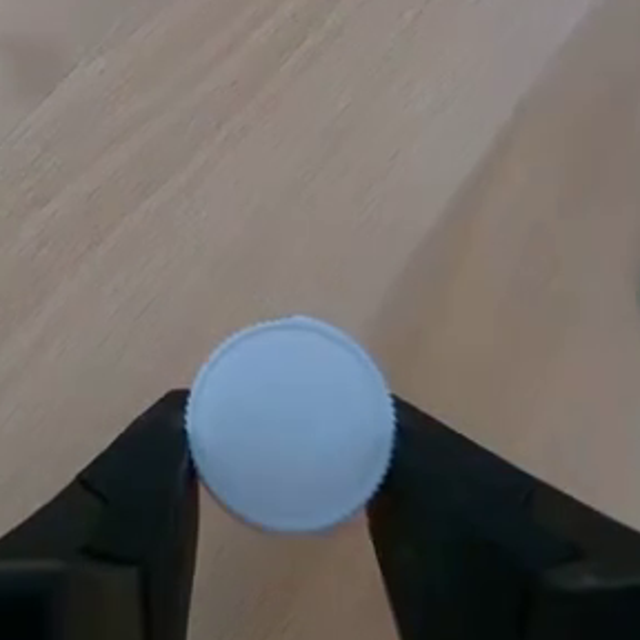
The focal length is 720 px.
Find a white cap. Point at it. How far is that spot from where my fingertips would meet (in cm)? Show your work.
Where the fingertips would meet: pixel (281, 432), depth ~ 11.0 cm
White cap: pixel (290, 418), depth ~ 9.0 cm
Ahead = object depth - fingertip depth = 9.0 - 11.0 = -2.0 cm
Right of the fingertips ~ -0.1 cm
Down from the fingertips ~ -0.5 cm
Distance = sqrt(ahead**2 + right**2 + down**2) = sqrt((-2.0)**2 + (-0.1)**2 + (-0.5)**2) = 2.1 cm
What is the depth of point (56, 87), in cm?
16.1
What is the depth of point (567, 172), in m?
0.173
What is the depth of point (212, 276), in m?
0.157
